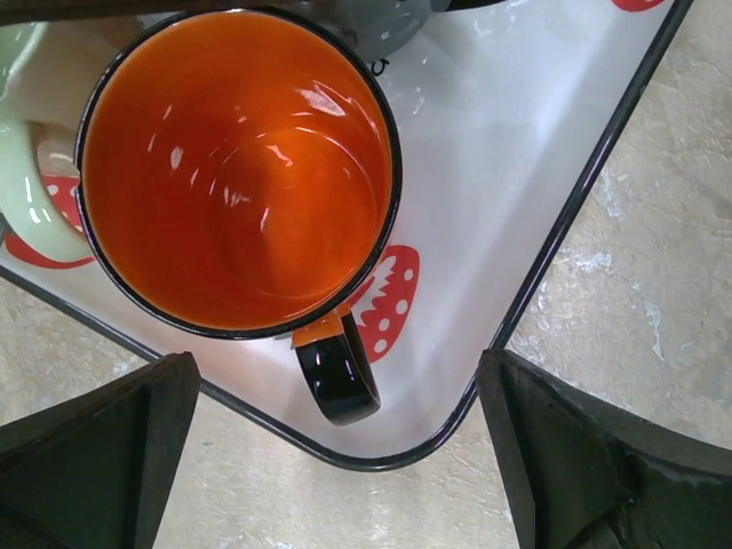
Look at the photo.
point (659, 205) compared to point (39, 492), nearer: Point (39, 492)
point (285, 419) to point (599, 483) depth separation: 0.122 m
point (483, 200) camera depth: 0.211 m
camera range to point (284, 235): 0.203 m
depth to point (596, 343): 0.211 m
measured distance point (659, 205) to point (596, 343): 0.066 m
